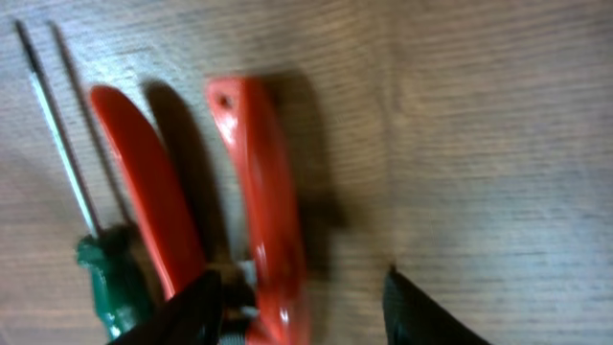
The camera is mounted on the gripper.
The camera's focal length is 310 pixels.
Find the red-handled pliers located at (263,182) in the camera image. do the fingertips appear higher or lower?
The fingertips are lower in the camera image.
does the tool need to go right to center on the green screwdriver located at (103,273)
No
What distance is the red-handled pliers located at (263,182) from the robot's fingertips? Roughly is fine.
About 4 centimetres straight-line.
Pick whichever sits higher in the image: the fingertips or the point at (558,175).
The point at (558,175) is higher in the image.
